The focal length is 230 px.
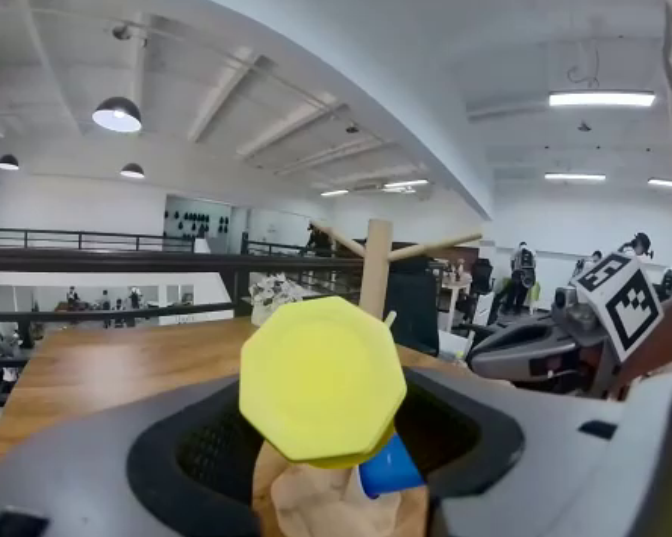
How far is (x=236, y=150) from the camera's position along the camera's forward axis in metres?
6.088

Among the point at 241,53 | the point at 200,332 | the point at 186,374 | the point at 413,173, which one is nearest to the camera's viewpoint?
the point at 186,374

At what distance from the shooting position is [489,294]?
138.6 centimetres

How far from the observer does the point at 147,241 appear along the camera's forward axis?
5.371 meters

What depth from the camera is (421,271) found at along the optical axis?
136.3cm

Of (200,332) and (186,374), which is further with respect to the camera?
(200,332)

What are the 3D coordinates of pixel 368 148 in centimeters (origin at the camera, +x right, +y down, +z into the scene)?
(75.4, -269.3, 472.1)

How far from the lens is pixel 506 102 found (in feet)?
8.228

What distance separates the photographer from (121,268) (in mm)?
641

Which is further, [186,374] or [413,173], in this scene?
[413,173]

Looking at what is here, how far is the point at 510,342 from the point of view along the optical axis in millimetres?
215

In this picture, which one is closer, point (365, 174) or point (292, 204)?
point (365, 174)

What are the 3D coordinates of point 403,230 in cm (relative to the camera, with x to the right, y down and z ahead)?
(191.9, -106.3, 628.4)

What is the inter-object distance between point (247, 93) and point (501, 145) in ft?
16.377

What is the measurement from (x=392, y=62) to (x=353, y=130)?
1638mm

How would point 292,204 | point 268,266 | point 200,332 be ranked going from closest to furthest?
1. point 200,332
2. point 268,266
3. point 292,204

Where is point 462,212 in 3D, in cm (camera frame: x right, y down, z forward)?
(328.5, -141.7, 539.9)

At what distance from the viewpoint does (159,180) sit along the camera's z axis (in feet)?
16.508

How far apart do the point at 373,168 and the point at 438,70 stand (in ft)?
12.717

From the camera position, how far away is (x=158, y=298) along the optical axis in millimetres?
5891

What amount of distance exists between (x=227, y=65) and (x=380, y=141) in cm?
313.7

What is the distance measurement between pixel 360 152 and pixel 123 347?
224.21 inches

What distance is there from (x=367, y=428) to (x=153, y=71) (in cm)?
528.7
